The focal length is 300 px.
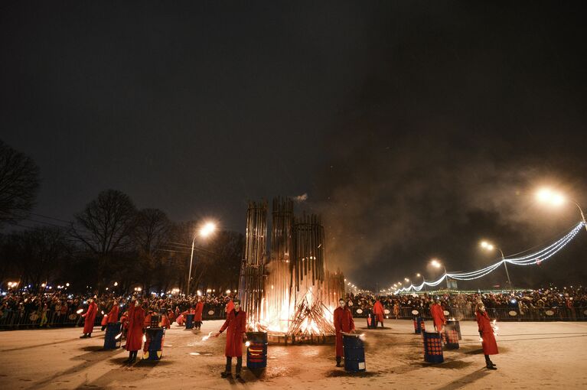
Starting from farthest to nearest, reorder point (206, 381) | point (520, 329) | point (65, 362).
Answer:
1. point (520, 329)
2. point (65, 362)
3. point (206, 381)

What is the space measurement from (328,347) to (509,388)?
7.33 m

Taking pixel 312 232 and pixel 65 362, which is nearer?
pixel 65 362

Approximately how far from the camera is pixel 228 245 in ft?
153

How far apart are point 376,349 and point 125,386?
356 inches

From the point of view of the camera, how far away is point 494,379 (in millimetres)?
7332

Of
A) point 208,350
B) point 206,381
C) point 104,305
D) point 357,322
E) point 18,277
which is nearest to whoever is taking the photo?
point 206,381

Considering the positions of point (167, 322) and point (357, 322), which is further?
point (357, 322)

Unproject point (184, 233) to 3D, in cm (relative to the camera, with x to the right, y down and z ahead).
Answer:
(-1364, 482, 3797)

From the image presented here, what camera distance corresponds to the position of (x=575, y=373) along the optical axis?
7.65m

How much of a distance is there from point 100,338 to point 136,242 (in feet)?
67.4

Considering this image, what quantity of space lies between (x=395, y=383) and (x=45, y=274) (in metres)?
55.4

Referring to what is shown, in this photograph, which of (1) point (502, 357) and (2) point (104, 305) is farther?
(2) point (104, 305)

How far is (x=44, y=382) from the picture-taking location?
22.9 ft

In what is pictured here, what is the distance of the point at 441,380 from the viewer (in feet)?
24.3

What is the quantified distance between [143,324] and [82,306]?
53.6 feet

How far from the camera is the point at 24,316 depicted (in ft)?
60.2

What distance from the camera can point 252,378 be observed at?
7852 mm

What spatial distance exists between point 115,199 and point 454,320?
31843 mm

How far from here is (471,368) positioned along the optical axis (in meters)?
8.52

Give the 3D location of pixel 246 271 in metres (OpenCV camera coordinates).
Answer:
(-2.41, 3.86, 15.45)

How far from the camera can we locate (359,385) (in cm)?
711

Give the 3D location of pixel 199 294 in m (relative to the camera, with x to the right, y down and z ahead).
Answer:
(-13.40, 14.11, 43.38)
